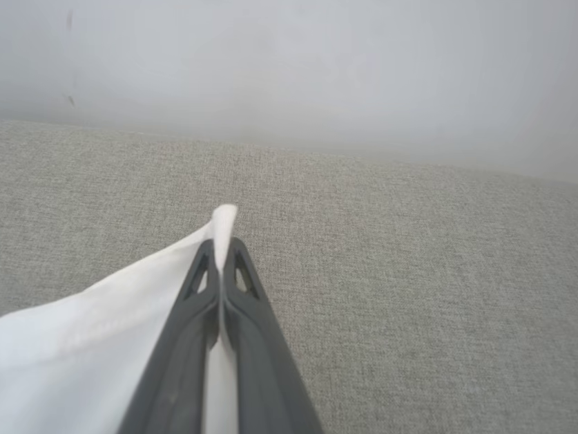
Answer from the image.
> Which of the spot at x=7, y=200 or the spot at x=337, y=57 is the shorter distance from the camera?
spot at x=7, y=200
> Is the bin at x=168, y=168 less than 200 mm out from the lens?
not in this picture
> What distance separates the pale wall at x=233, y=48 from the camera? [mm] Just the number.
321
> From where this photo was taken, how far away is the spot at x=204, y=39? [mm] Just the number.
314
